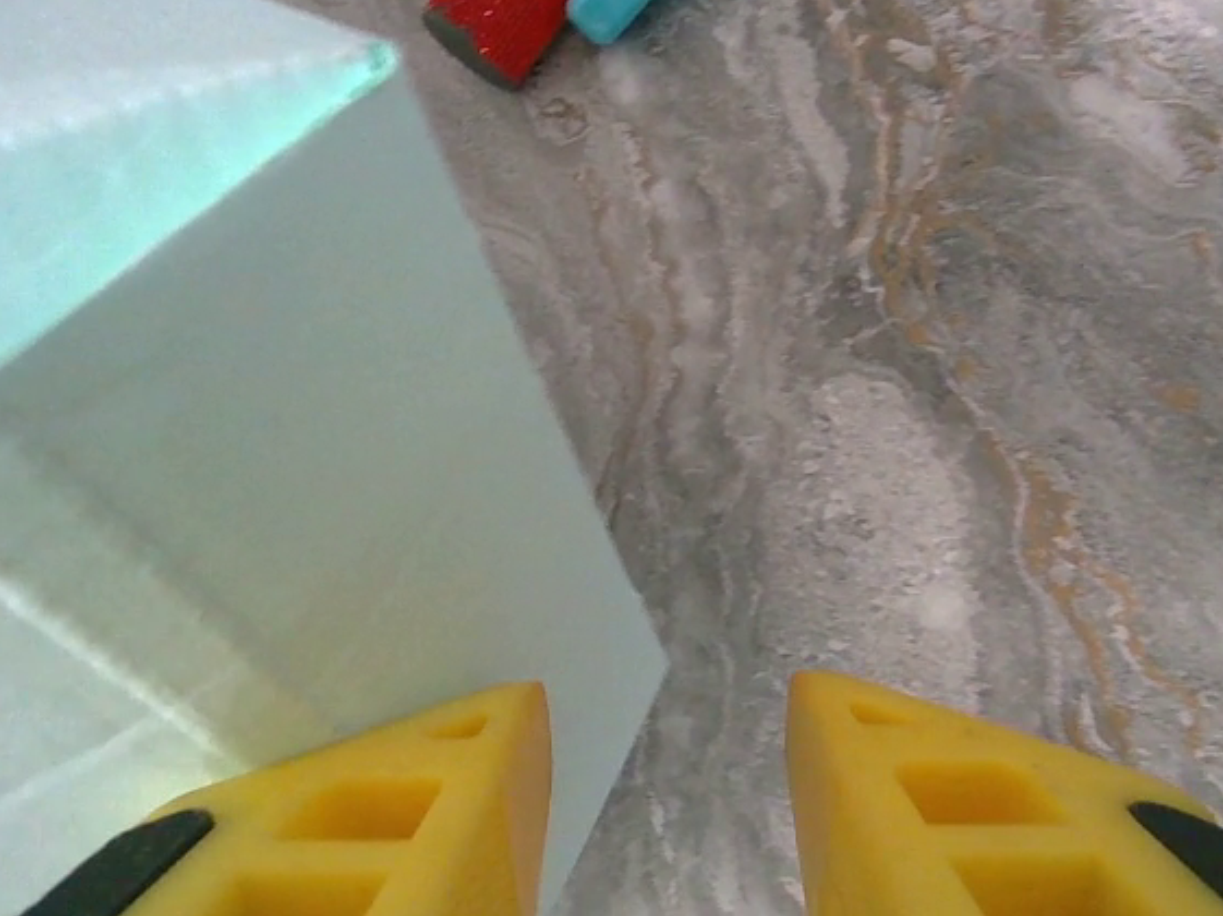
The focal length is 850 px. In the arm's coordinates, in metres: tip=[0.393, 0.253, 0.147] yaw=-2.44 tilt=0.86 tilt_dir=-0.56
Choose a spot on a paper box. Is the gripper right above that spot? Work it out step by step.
Paper box: at (275, 509)
Where the gripper would land: (842, 717)
Gap right in the image ~ -0.020 m
Gap up in the image ~ 0.017 m
Image right, in the arm's axes = (cos(yaw), sin(yaw)) = (cos(-2.44), sin(-2.44)) = (-0.764, -0.645)
Image up, in the arm's axes = (-sin(yaw), cos(yaw)) = (0.645, -0.764)
Move = gap right * image right + gap up * image up = -0.020 * (-0.764, -0.645) + 0.017 * (0.645, -0.764) = (0.026, 0.000) m
New position = tip + move = (0.393, 0.253) + (0.026, 0.000) = (0.419, 0.253) m
Length of the move = sqrt(0.026**2 + 0.000**2) = 0.026 m
Lined up (within 0.02 m)? 0.026 >= 0.02, so no
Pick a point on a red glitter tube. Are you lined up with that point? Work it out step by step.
Red glitter tube: at (493, 11)
Where the gripper would land: (842, 717)
Gap right in the image ~ -0.086 m
Gap up in the image ~ 0.214 m
Image right, in the arm's axes = (cos(yaw), sin(yaw)) = (cos(-2.44), sin(-2.44)) = (-0.764, -0.645)
Image up, in the arm's axes = (-sin(yaw), cos(yaw)) = (0.645, -0.764)
Move = gap right * image right + gap up * image up = -0.086 * (-0.764, -0.645) + 0.214 * (0.645, -0.764) = (0.204, -0.108) m
New position = tip + move = (0.393, 0.253) + (0.204, -0.108) = (0.597, 0.145) m
Length of the move = sqrt(0.204**2 + (-0.108)**2) = 0.231 m
Lined up (within 0.02 m)? 0.231 >= 0.02, so no
